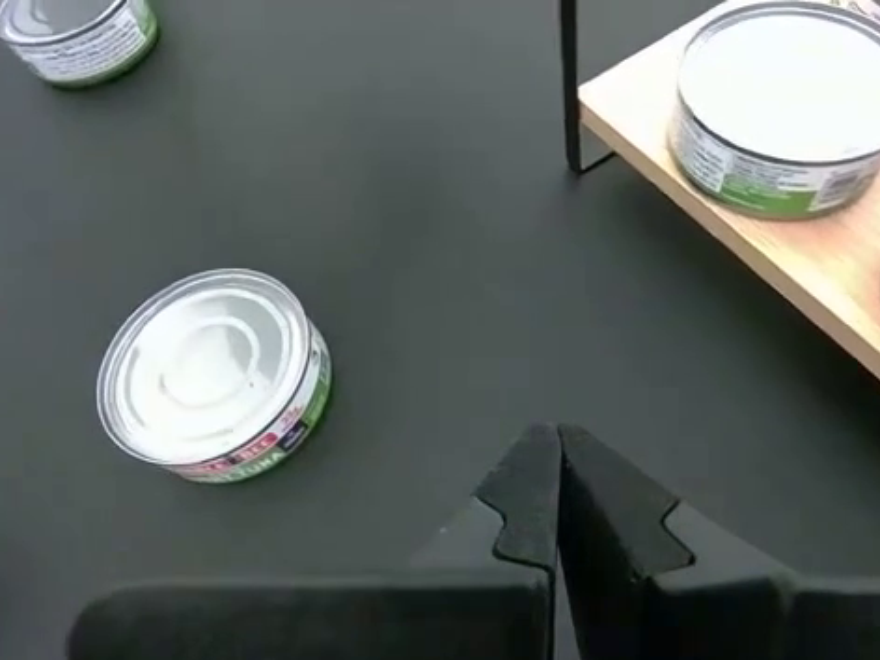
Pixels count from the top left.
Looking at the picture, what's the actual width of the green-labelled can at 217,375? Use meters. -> 0.083 m
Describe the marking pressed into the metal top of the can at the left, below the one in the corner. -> It has concentric circular ridges.
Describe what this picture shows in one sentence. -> A black gripper points over a dark surface with two short cans on it, while another can sits on a wooden shelf at the upper right.
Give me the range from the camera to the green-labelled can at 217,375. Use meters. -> 0.235 m
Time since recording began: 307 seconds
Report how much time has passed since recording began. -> 307 seconds
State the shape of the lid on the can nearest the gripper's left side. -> The lid is round.
